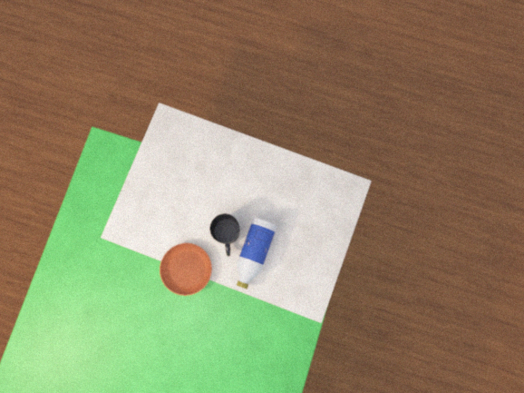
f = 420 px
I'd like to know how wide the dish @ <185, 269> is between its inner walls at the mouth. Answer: 125 mm
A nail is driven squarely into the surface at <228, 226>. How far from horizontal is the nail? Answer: 90°
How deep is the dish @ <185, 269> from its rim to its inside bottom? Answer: 20 mm
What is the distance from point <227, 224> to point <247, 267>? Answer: 135 mm
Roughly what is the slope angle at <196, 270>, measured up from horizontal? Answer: 0°
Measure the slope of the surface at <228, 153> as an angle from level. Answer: 0°
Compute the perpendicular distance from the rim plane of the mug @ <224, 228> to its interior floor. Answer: 73 mm
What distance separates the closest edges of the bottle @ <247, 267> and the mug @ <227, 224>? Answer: 18 mm
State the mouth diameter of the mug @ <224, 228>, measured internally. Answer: 71 mm
